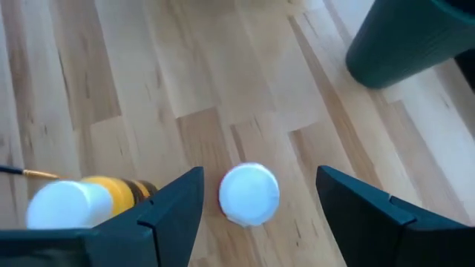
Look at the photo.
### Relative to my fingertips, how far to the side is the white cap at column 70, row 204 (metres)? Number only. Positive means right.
-0.09

